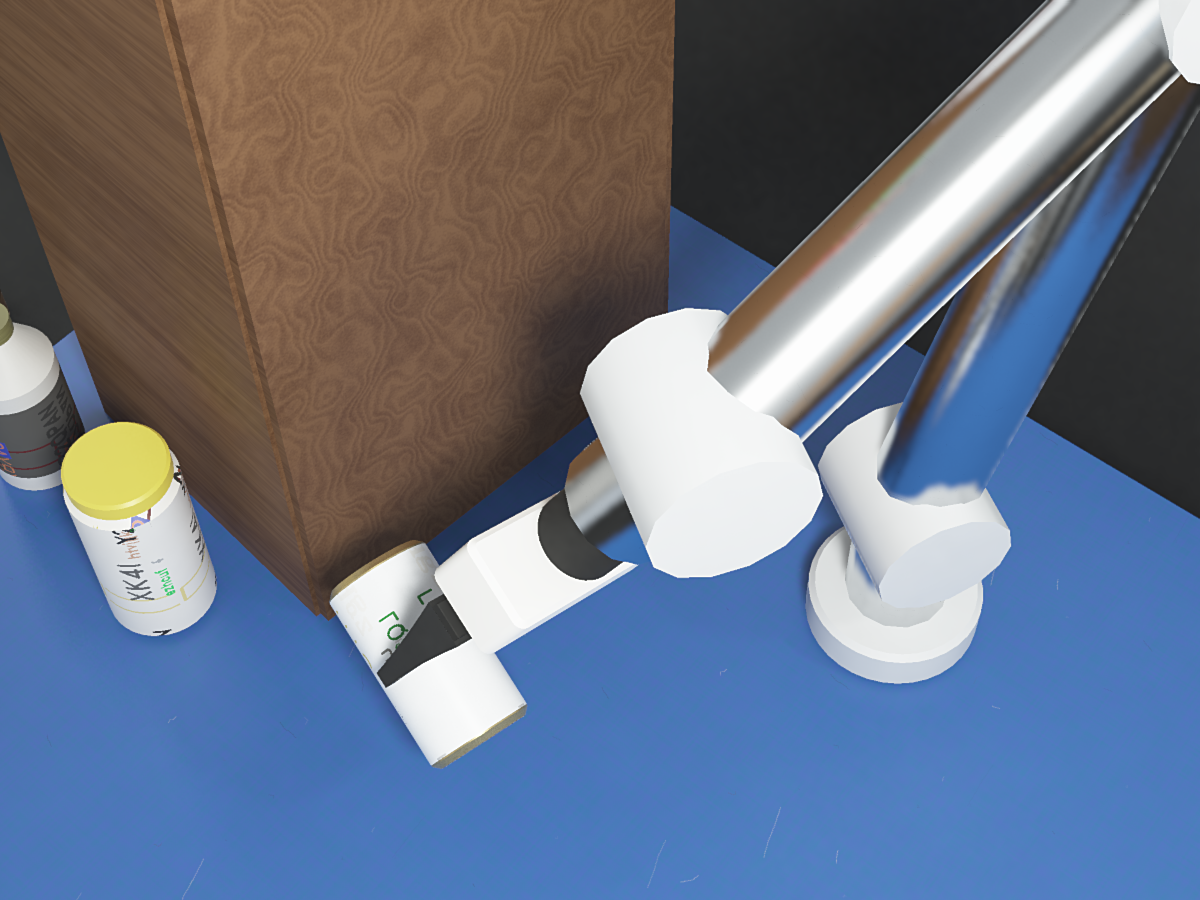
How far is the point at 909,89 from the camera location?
154.3cm

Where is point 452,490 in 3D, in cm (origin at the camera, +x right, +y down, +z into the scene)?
(-10.0, 2.7, 129.2)

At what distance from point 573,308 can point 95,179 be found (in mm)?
335

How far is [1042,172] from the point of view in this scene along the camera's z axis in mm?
849

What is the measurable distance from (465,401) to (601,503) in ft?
1.110

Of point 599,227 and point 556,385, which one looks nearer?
point 599,227

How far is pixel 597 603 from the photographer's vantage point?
4.202ft

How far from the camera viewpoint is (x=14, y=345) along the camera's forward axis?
125.4 cm

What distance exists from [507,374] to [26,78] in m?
0.361

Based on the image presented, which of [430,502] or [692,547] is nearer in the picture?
[692,547]

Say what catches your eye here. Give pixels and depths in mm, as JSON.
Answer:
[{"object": "jar", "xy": [139, 528], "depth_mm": 1165}]

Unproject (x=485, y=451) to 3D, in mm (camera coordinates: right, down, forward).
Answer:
(-78, 1, 1293)

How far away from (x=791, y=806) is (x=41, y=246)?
1.683m

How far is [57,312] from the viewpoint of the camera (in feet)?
8.132

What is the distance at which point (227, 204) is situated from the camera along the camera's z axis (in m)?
0.950

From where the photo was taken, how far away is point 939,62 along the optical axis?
1.500 metres

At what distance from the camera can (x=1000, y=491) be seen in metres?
1.330

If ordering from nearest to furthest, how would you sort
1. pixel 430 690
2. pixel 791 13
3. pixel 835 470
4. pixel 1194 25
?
1. pixel 1194 25
2. pixel 430 690
3. pixel 835 470
4. pixel 791 13
